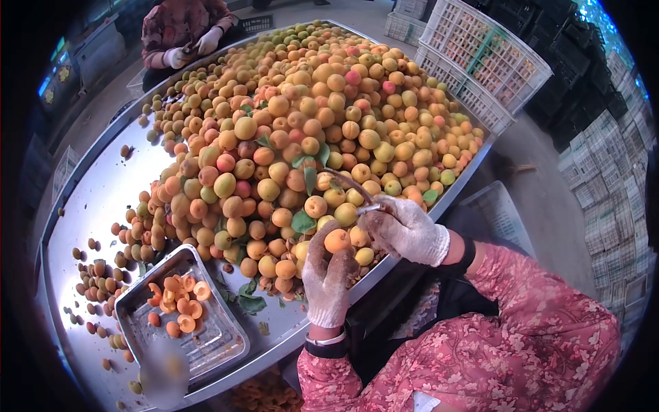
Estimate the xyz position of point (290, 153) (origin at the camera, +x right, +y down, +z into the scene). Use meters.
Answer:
(-0.097, -0.087, 0.387)

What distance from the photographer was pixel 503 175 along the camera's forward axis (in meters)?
1.109

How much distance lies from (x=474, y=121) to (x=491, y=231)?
0.575 meters

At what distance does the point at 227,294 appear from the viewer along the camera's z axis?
35.4 cm

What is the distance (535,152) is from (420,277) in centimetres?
212.5

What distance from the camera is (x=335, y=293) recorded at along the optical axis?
246mm

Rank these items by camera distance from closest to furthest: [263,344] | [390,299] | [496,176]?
[263,344], [390,299], [496,176]

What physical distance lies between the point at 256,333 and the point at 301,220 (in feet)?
0.848

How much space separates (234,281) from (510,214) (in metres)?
1.060

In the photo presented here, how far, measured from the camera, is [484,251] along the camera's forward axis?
0.245m

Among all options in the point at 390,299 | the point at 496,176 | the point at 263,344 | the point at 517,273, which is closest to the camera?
the point at 517,273

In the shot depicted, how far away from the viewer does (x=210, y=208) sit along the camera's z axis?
0.368m

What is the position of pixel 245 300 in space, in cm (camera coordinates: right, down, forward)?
(-19.4, 20.4, 35.8)

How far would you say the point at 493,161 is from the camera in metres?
1.159

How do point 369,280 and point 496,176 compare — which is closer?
point 369,280

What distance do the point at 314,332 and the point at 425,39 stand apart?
1.001 metres

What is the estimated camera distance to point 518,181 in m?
1.150

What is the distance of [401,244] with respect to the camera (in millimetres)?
229

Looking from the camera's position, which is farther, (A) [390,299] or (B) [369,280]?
(A) [390,299]

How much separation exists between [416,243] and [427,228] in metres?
0.024

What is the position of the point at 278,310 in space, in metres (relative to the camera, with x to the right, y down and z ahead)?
(-0.125, 0.219, 0.363)

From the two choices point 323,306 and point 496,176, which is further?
point 496,176

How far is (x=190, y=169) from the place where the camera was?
33.8 cm
